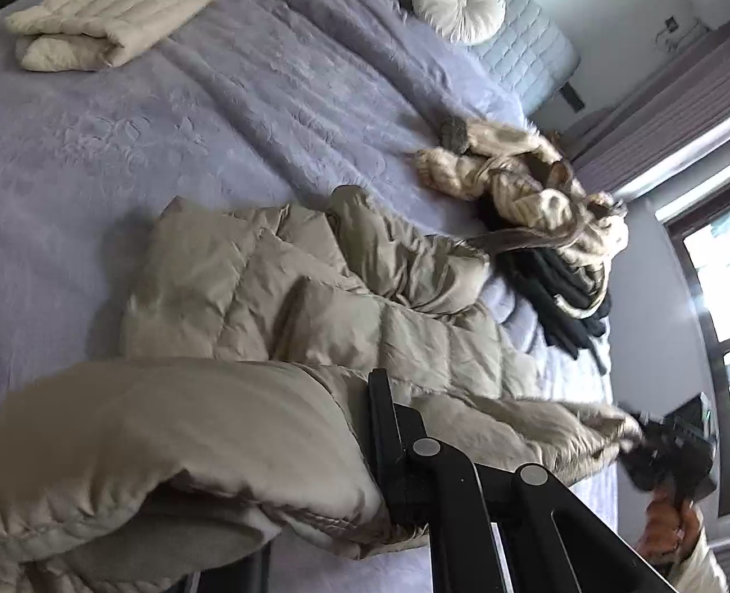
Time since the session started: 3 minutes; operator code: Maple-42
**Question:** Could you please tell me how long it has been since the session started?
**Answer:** 3 minutes

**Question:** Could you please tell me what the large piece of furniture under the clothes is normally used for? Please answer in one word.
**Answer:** Sleeping

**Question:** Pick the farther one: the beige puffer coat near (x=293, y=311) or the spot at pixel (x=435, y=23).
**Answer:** spot at pixel (x=435, y=23)

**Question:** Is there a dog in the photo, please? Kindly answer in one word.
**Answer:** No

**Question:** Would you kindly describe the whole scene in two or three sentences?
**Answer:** A quilted beige garment is being held by black grippers above a bed with a pale purple cover. A pile of cream and black clothing lies near the edge of the bed, and a folded cream item rests on the far side. A window lets in daylight on the right, where a person's hand is also visible.

